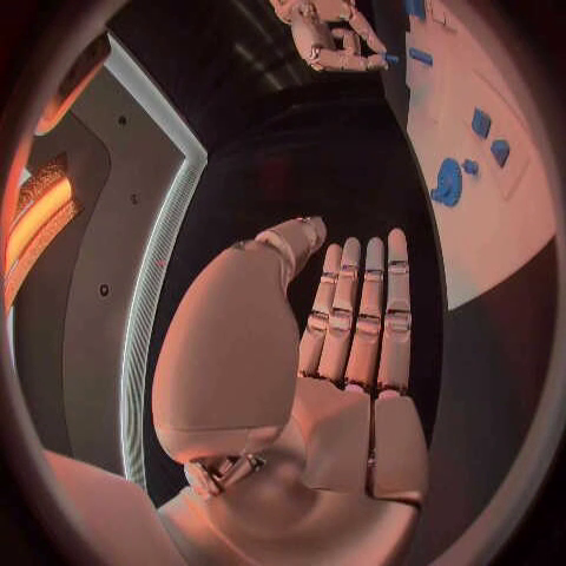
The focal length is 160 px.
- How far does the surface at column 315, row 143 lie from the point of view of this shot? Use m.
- The camera is 0.749 meters from the surface at column 315, row 143.
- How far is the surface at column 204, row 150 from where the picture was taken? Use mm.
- 1265 millimeters or so.
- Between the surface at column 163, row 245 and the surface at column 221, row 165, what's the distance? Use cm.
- Roughly 71.6 centimeters in a straight line.
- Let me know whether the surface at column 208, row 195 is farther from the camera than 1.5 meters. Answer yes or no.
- no
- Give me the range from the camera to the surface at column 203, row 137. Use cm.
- Maybe 115.1 centimeters.
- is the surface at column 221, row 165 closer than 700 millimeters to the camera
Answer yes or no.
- no
